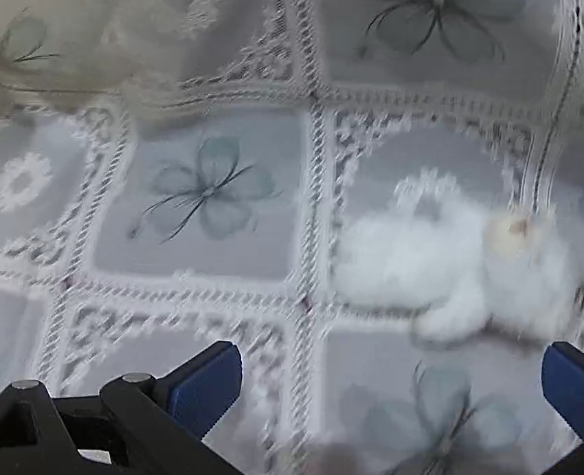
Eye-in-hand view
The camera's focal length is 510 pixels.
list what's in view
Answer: white plush toy, floral lace-pattern tablecloth, gripper fingers
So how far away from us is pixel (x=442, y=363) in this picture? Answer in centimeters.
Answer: 22.2 cm
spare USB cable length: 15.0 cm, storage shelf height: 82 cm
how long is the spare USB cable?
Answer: 15.0 cm
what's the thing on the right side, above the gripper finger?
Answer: a white plush toy
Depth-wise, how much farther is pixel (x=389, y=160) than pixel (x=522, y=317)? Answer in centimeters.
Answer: 6.9 cm
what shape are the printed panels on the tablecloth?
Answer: roughly square
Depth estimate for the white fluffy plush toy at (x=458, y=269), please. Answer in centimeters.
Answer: 21.9 cm
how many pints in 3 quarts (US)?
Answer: 6 pints
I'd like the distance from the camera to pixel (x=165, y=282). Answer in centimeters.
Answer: 25.1 cm
